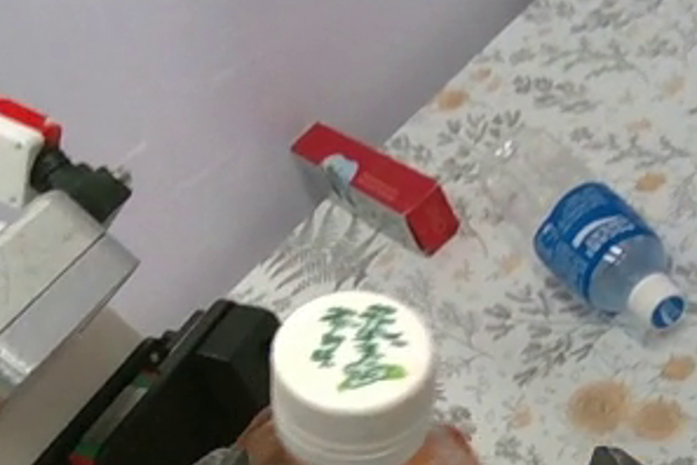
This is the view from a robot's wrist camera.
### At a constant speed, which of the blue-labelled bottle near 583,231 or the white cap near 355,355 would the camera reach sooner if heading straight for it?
The white cap.

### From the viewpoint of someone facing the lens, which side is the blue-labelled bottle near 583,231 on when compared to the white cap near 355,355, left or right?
Left.

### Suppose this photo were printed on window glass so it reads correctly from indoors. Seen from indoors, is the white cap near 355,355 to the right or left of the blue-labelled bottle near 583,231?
Left.

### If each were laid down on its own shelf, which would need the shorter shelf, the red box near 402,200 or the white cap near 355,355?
The white cap.

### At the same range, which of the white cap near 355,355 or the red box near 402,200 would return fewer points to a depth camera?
The white cap.

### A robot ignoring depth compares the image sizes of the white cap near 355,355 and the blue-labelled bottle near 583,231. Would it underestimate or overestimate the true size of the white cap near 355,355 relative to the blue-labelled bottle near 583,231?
Overestimate.

